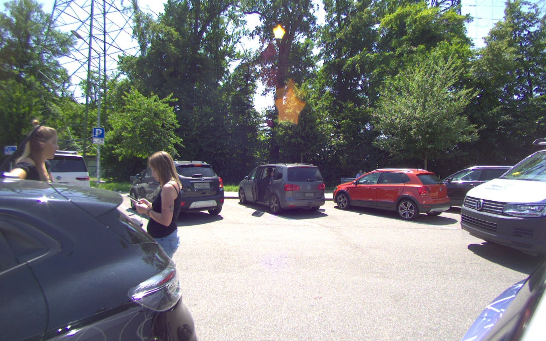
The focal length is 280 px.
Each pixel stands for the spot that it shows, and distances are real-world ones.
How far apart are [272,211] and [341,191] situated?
2987 millimetres

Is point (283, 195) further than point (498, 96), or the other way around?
point (498, 96)

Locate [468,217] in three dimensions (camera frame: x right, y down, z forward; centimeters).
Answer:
(381, 93, 541)

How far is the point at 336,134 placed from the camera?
93.9 ft

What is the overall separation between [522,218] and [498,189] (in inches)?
26.4

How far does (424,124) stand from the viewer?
16.3m

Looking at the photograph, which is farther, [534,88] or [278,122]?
[534,88]

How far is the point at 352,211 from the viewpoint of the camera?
957 cm

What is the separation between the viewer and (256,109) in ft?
86.8

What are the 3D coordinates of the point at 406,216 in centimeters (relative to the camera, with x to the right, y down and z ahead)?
(403, 139, 831)

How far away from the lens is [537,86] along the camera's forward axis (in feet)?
78.7

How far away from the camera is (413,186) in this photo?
823 cm

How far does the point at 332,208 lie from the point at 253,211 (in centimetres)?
300

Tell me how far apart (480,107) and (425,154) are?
8.78m

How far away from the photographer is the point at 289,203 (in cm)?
865

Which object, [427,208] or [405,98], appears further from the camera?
[405,98]

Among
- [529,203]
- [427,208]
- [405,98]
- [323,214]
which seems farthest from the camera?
[405,98]

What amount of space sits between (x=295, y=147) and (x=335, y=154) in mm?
8317

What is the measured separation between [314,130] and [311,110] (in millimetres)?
1462

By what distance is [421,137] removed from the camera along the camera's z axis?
56.7 ft

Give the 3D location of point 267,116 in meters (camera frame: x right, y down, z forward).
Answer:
(-0.18, -4.91, 28.51)

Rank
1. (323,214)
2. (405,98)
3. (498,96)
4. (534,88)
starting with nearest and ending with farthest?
1. (323,214)
2. (405,98)
3. (498,96)
4. (534,88)

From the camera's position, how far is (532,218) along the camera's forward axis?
166 inches
